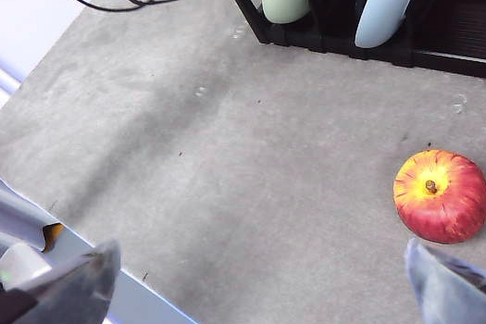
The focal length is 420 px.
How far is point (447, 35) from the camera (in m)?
0.45
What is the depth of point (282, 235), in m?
0.42
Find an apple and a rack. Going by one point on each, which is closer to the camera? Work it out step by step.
Apple: pixel (441, 193), depth ≈ 31.5 cm
Rack: pixel (466, 26), depth ≈ 44.4 cm
Depths: 31.5 < 44.4
Answer: apple
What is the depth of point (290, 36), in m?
0.54
